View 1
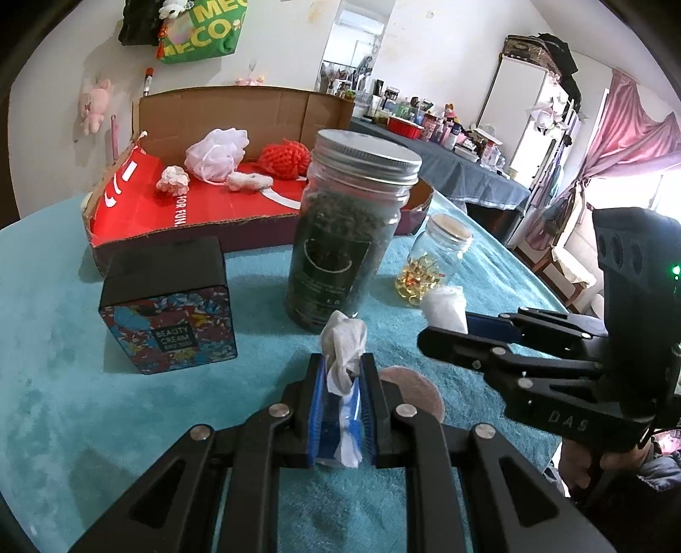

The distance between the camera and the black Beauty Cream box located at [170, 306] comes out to 101 millimetres.
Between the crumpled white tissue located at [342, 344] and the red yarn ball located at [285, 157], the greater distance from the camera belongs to the red yarn ball.
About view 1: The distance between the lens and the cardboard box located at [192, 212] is 248 millimetres.
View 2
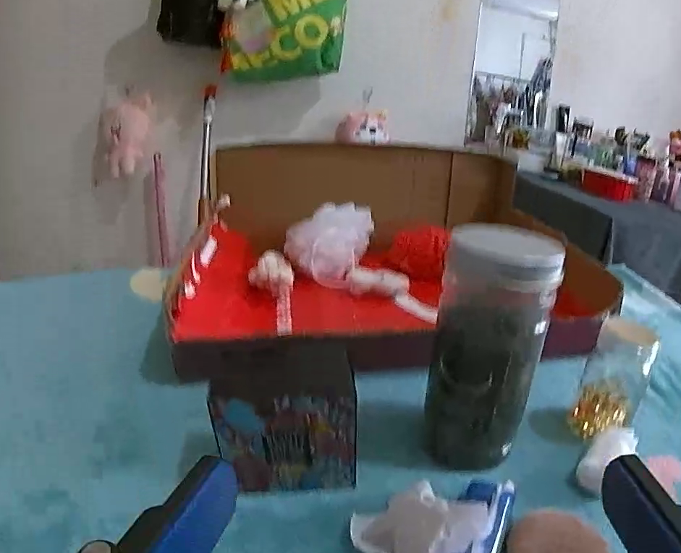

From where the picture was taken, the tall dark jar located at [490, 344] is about 194 millimetres away.
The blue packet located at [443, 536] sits 164 millimetres from the camera.
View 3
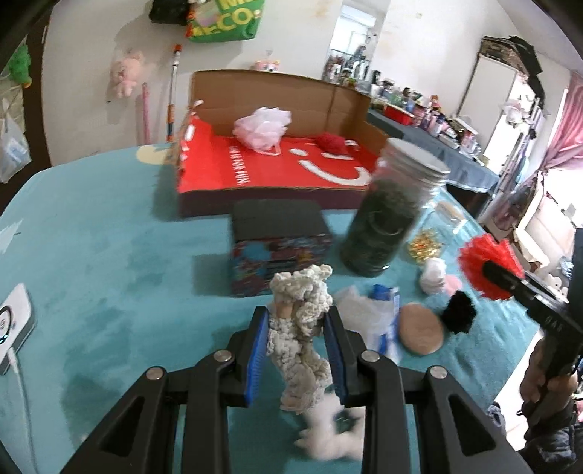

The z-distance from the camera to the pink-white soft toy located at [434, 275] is 214 millimetres.
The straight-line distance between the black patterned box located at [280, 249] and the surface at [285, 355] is 68 millimetres.
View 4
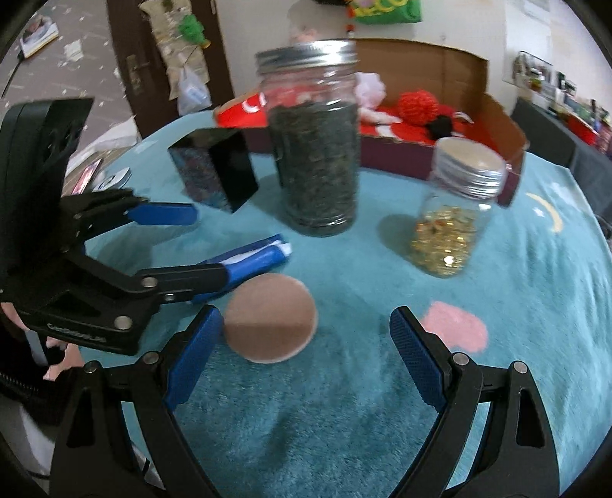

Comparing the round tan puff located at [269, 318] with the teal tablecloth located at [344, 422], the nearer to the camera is the teal tablecloth.
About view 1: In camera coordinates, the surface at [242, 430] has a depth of 67 millimetres.
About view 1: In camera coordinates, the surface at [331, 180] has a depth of 115 millimetres.
